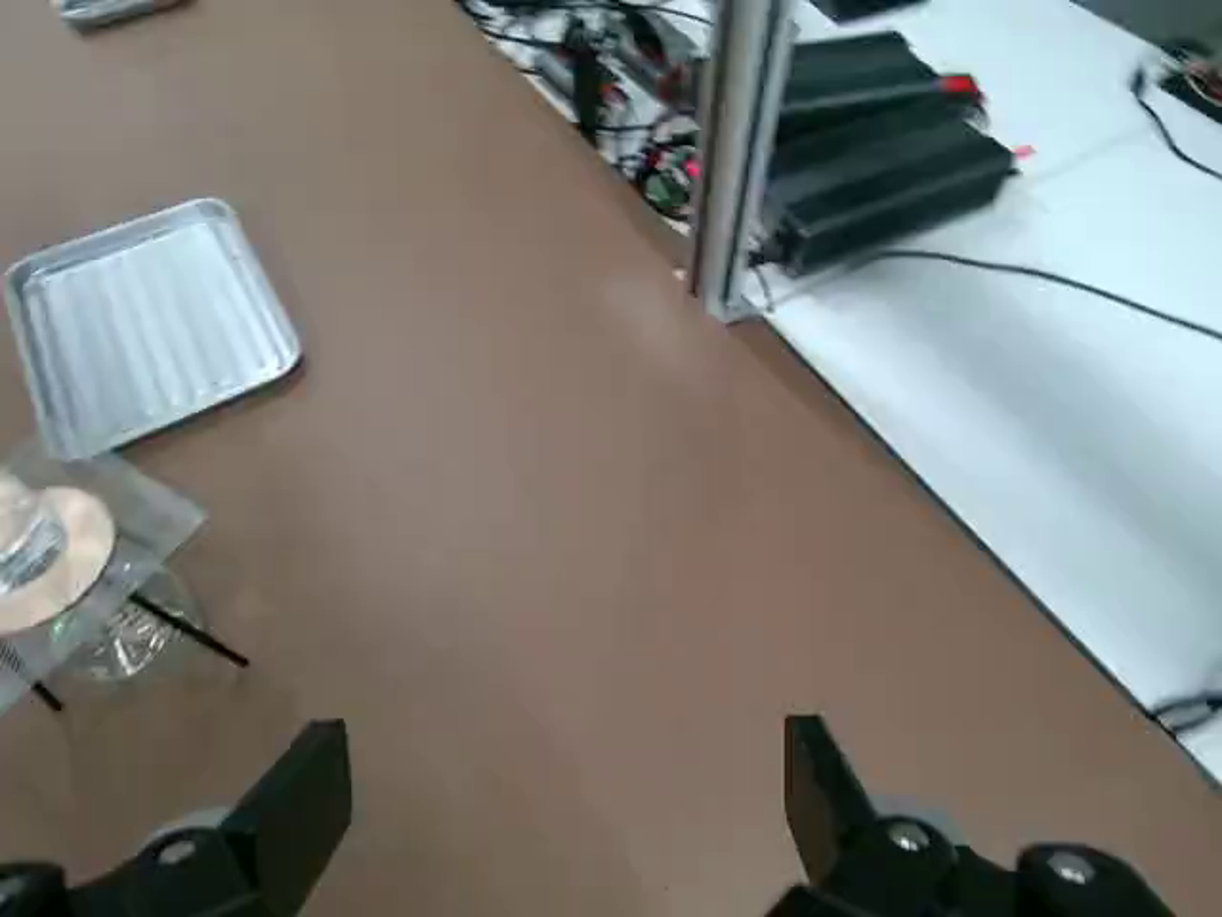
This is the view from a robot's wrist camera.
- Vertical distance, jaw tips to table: 32 centimetres.
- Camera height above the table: 48 centimetres.
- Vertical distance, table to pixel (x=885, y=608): 0 centimetres.
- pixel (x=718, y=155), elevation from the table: 15 centimetres.
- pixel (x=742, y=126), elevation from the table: 18 centimetres.
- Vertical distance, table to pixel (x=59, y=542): 13 centimetres.
